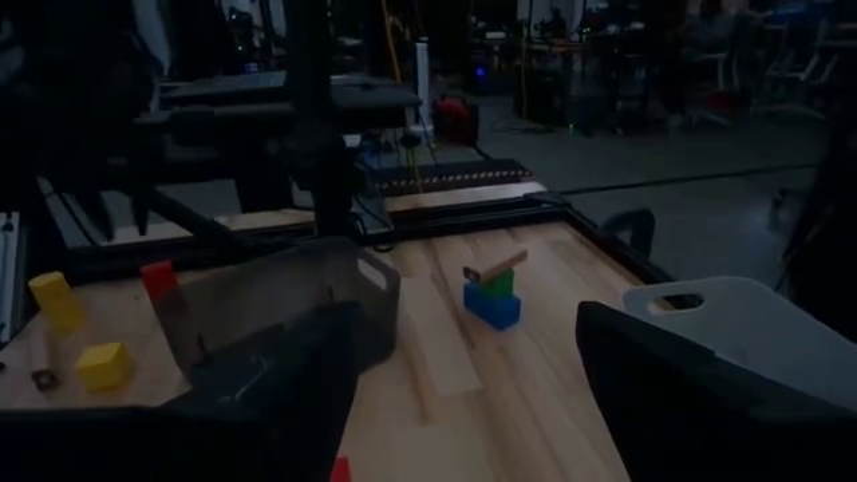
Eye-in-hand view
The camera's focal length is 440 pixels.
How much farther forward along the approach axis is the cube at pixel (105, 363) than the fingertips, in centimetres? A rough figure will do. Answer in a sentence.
The approach-axis offset between the TCP and the cube at pixel (105, 363) is 23 cm.
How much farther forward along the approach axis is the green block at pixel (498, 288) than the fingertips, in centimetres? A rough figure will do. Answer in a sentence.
The approach-axis offset between the TCP and the green block at pixel (498, 288) is 31 cm.
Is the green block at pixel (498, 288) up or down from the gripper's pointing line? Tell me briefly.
It's down.
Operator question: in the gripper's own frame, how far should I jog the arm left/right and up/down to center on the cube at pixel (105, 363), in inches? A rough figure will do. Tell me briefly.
Shift 12 in to the left and 7 in down.
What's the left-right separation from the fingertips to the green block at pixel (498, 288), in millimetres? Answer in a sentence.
Centering the tool tip on the green block at pixel (498, 288) calls for a sideways translation of 58 mm to the right.
